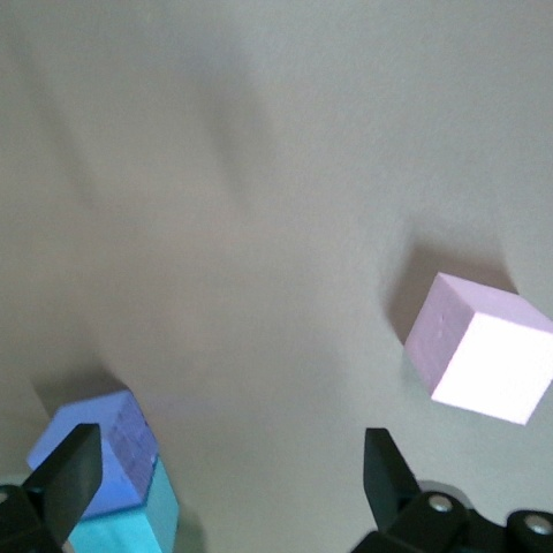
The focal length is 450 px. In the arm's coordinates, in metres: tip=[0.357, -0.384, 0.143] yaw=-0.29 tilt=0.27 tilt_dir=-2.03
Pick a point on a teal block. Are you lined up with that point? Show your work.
Teal block: at (137, 523)
Spot straight below the gripper: (256, 294)
Gap right in the image ≈ -0.086 m
Gap up in the image ≈ -0.157 m
Image right, in the arm's axes = (cos(yaw), sin(yaw)) = (cos(-0.29), sin(-0.29)) = (0.958, -0.286)
Image up, in the arm's axes = (-sin(yaw), cos(yaw)) = (0.286, 0.958)
Move = gap right * image right + gap up * image up = -0.086 * (0.958, -0.286) + (-0.157) * (0.286, 0.958) = (-0.127, -0.126) m
New position = tip + move = (0.357, -0.384) + (-0.127, -0.126) = (0.230, -0.510) m
Length of the move = sqrt((-0.127)^2 + (-0.126)^2) = 0.179 m
Lined up (within 0.02 m)? 0.179 >= 0.02, so no
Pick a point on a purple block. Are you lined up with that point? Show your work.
Purple block: at (129, 447)
Spot straight below the gripper: (256, 294)
Gap right in the image ≈ -0.092 m
Gap up in the image ≈ -0.106 m
Image right, in the arm's axes = (cos(yaw), sin(yaw)) = (cos(-0.29), sin(-0.29)) = (0.958, -0.286)
Image up, in the arm's axes = (-sin(yaw), cos(yaw)) = (0.286, 0.958)
Move = gap right * image right + gap up * image up = -0.092 * (0.958, -0.286) + (-0.106) * (0.286, 0.958) = (-0.118, -0.075) m
New position = tip + move = (0.357, -0.384) + (-0.118, -0.075) = (0.239, -0.459) m
Length of the move = sqrt((-0.118)^2 + (-0.075)^2) = 0.140 m
Lined up (within 0.02 m)? 0.140 >= 0.02, so no
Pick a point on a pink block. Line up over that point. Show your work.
Pink block: at (487, 363)
Spot straight below the gripper: (256, 294)
Gap right in the image ≈ 0.132 m
Gap up in the image ≈ -0.016 m
Image right, in the arm's axes = (cos(yaw), sin(yaw)) = (cos(-0.29), sin(-0.29)) = (0.958, -0.286)
Image up, in the arm's axes = (-sin(yaw), cos(yaw)) = (0.286, 0.958)
Move = gap right * image right + gap up * image up = 0.132 * (0.958, -0.286) + (-0.016) * (0.286, 0.958) = (0.122, -0.053) m
New position = tip + move = (0.357, -0.384) + (0.122, -0.053) = (0.479, -0.437) m
Length of the move = sqrt(0.122^2 + (-0.053)^2) = 0.133 m
Lined up before moving (within 0.02 m)? 0.133 >= 0.02, so no
